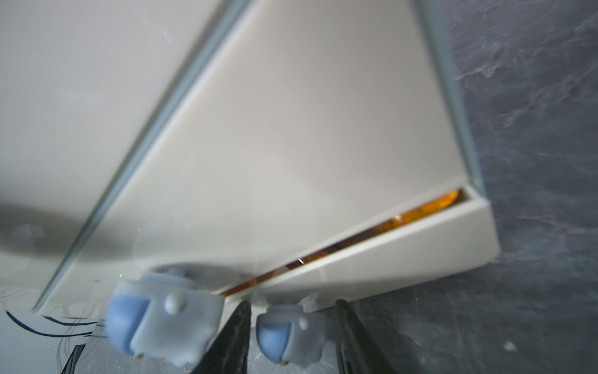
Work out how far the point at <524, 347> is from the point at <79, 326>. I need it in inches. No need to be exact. 30 in.
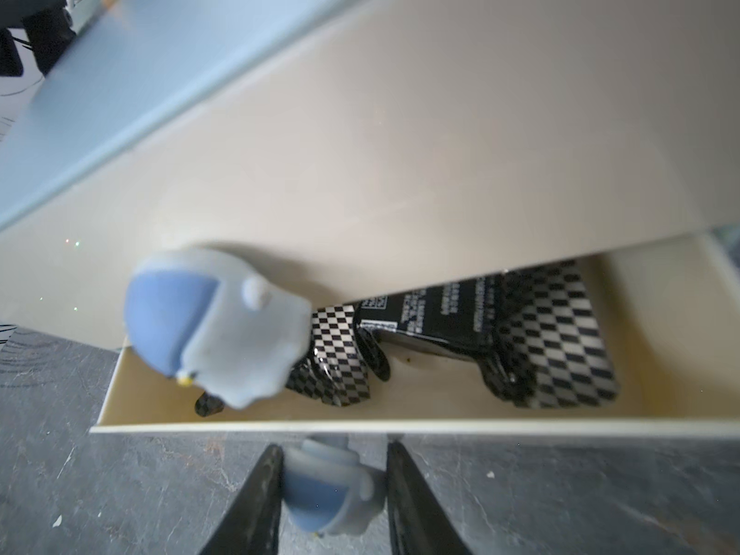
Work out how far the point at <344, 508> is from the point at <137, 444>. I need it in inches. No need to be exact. 10 in.
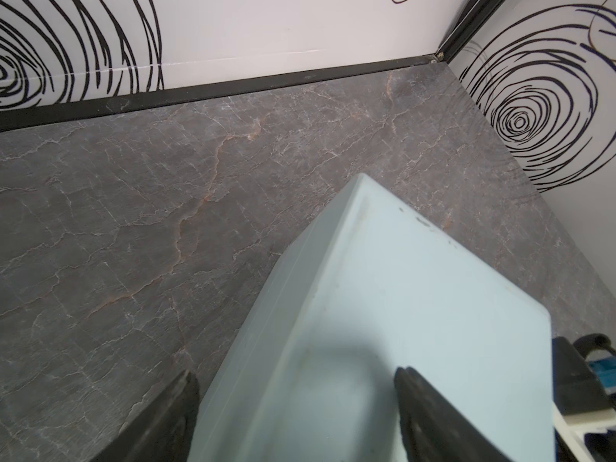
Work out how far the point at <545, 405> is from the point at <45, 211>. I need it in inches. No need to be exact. 14 in.
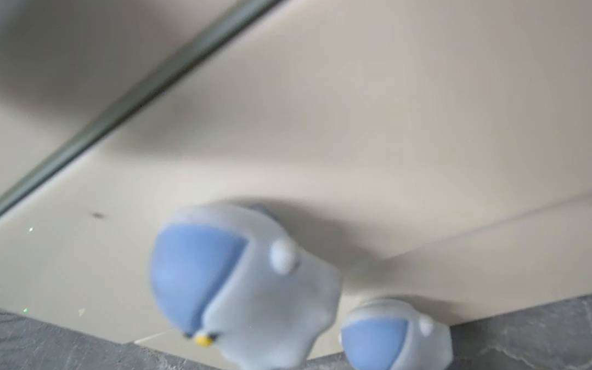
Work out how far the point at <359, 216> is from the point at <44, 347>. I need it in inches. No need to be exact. 14 in.
